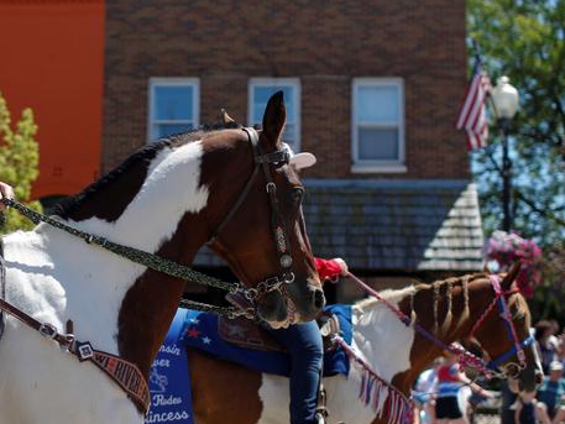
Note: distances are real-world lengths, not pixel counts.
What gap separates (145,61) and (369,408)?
45.3 ft

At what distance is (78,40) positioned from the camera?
1996 centimetres

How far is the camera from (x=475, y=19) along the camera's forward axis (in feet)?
115

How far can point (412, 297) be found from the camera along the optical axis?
8.06 metres

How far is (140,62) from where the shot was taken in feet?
65.3

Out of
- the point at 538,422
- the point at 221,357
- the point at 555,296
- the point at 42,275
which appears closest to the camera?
the point at 42,275

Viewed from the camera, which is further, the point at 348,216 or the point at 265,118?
the point at 348,216

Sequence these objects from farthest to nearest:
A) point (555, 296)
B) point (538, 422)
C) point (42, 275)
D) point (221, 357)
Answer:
point (555, 296), point (538, 422), point (221, 357), point (42, 275)

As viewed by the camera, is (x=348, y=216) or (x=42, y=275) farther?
(x=348, y=216)

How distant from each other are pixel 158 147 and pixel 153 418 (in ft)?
7.90

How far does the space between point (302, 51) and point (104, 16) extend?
3940mm

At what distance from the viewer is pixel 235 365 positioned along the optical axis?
7055mm

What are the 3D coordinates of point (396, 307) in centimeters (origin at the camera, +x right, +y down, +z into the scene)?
(86, 72, 787)

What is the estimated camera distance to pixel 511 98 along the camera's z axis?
16.4 m

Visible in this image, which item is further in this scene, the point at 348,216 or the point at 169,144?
the point at 348,216

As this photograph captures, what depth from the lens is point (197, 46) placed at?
1994 cm

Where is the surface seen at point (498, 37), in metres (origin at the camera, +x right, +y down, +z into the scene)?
(7.02, -5.68, 34.33)

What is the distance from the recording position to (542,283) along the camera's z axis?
29.7 meters

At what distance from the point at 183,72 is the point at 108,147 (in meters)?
2.07

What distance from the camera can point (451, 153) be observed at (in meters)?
19.8

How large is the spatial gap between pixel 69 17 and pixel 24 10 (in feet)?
3.10

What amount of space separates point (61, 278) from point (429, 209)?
15.6 metres

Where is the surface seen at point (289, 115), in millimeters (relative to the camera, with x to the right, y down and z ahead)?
(133, -1830, 19589)
